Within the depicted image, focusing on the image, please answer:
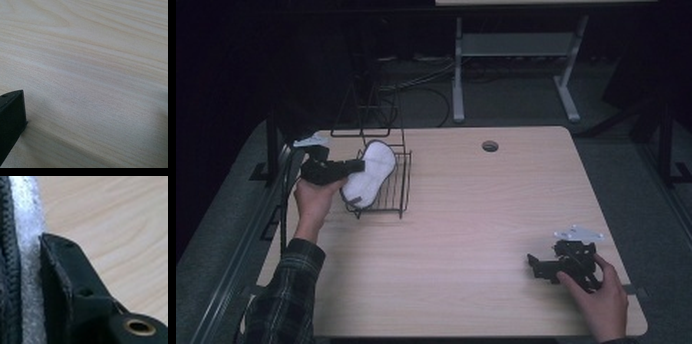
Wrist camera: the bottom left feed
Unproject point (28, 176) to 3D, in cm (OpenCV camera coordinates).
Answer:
(-1.9, -2.9, 13.2)

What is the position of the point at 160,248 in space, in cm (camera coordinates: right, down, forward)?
(6.7, -1.1, 38.1)

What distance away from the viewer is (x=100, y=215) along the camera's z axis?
371 millimetres

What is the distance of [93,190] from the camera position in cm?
39.2

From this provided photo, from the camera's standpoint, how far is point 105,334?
0.251 ft

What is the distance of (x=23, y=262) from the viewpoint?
10.3 cm

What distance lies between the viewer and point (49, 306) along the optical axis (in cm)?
9.3

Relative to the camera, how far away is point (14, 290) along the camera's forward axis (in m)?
0.096

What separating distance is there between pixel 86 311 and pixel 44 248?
2.8cm

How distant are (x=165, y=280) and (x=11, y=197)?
0.255 m

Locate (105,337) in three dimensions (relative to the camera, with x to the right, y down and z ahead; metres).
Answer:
(0.004, 0.015, 0.076)

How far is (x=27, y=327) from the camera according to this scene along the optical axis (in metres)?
0.093

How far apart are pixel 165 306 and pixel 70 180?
14.9 cm

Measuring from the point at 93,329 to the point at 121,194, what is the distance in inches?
13.52

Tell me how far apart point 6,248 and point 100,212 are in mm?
273

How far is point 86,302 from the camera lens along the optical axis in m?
0.080

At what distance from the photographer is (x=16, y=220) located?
112 millimetres
